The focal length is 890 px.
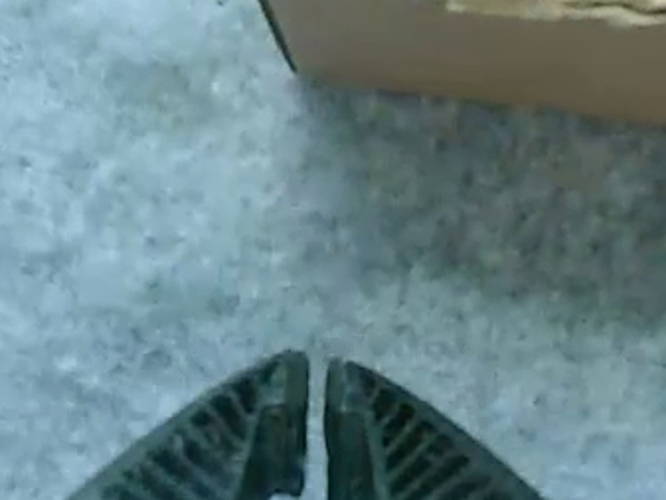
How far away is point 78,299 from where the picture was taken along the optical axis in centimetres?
14.9

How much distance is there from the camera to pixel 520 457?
139 millimetres

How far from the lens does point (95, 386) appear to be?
14.6 cm

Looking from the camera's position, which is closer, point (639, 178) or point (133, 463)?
point (133, 463)

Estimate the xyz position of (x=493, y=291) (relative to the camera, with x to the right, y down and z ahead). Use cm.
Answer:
(2.6, 0.7, 14.3)

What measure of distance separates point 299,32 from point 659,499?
89 mm

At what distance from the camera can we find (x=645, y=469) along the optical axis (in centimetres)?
13.7

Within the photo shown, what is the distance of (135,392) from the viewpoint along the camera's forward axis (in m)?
0.145

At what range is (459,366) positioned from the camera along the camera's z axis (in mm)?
142

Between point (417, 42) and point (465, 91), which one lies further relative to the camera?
point (465, 91)

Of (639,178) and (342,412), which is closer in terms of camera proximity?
(342,412)

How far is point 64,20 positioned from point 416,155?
0.066 m

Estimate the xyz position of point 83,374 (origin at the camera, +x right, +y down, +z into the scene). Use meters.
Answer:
(-0.040, 0.020, 0.147)

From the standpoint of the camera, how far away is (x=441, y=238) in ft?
0.476

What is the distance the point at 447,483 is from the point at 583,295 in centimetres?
5.2

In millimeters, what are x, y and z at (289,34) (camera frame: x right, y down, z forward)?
(-6, -31, 129)

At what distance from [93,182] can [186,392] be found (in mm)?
39

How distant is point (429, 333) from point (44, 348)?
6.2 cm

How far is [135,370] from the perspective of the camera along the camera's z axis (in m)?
0.146

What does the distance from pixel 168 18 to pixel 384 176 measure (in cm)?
4.7

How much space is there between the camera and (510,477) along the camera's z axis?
0.101 meters
